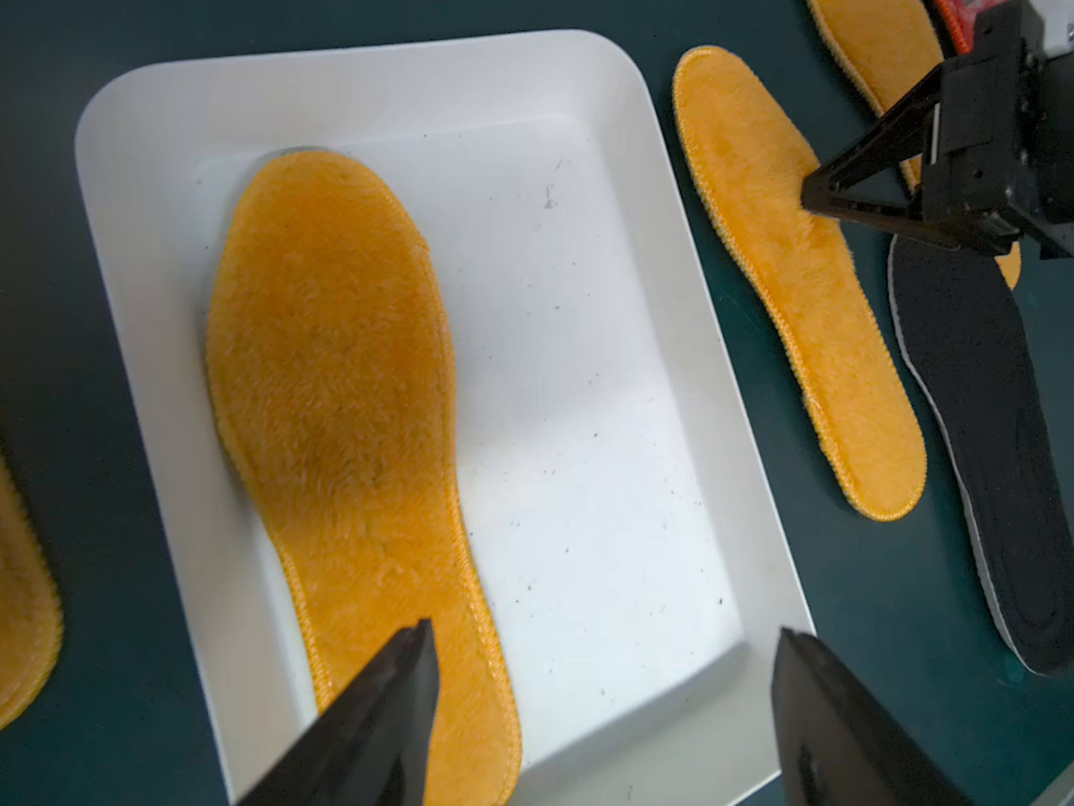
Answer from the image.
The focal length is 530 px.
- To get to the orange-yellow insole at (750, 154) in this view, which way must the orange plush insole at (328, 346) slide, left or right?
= right
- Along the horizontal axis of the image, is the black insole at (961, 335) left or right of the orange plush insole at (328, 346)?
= right
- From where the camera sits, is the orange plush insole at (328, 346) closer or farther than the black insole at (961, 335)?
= closer
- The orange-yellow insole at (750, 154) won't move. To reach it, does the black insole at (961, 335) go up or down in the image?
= up
